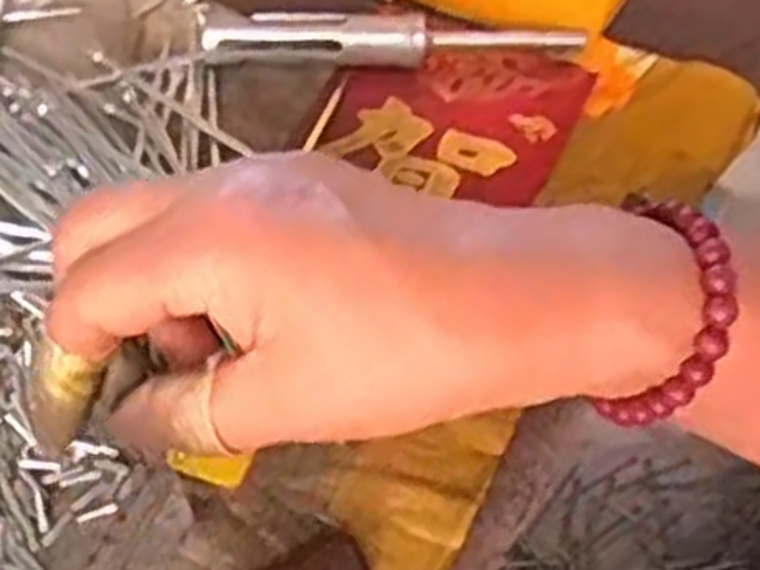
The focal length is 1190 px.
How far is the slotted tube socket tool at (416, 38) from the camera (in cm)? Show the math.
Opposite edges: (200, 38), (587, 38)
Real size parallel to the image plane ≈ 14.2 cm
Apparent size = 587 - 200 = 387 px
Depth = focal length · real size / apparent size = 1190 · 14.2 / 387 = 43.7 cm
